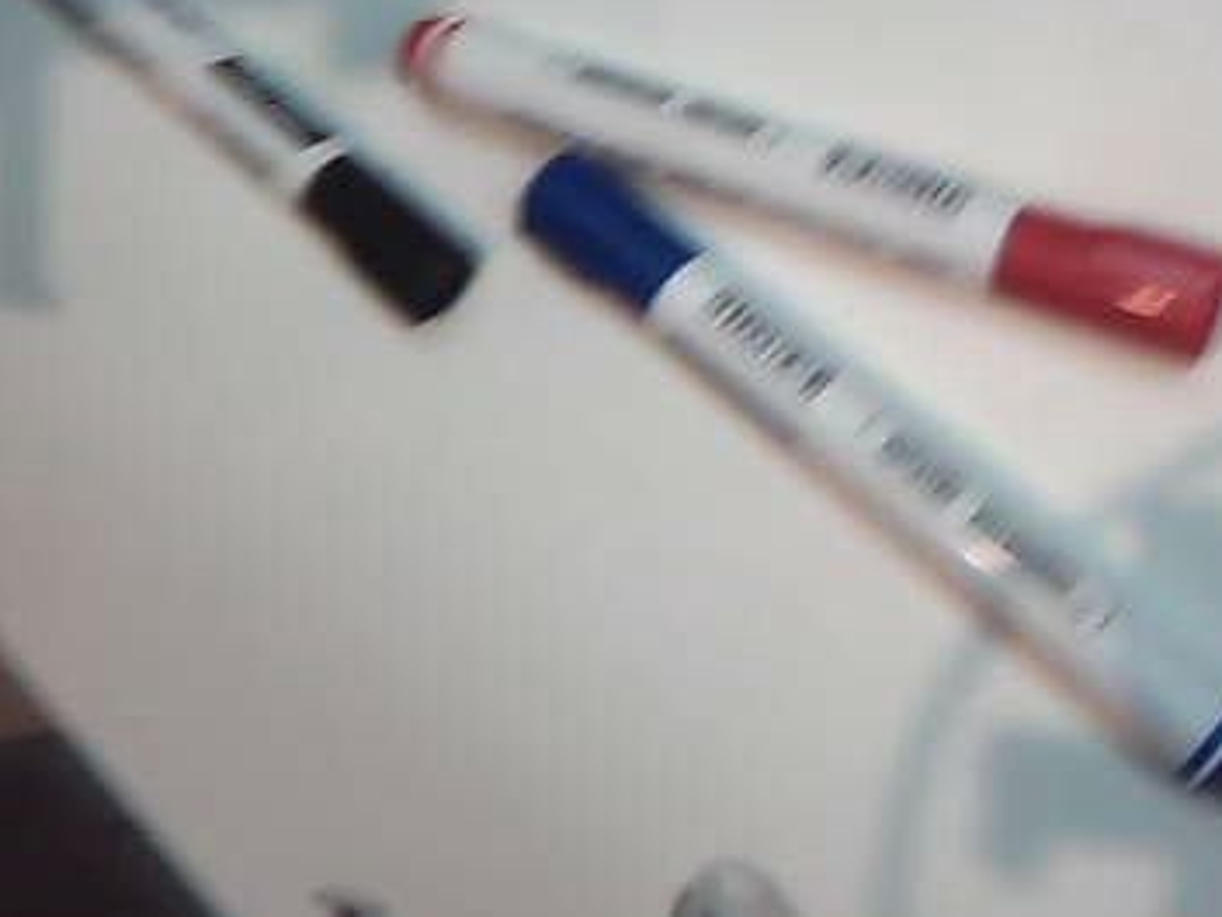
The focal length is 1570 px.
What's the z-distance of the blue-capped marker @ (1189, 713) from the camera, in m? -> 0.220 metres
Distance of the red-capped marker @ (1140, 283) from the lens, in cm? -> 22.4 centimetres
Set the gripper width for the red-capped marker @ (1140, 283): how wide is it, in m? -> 0.014 metres
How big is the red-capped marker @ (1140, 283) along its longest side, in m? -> 0.144 metres
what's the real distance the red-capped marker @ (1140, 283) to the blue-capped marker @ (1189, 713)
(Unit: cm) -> 6.0 centimetres
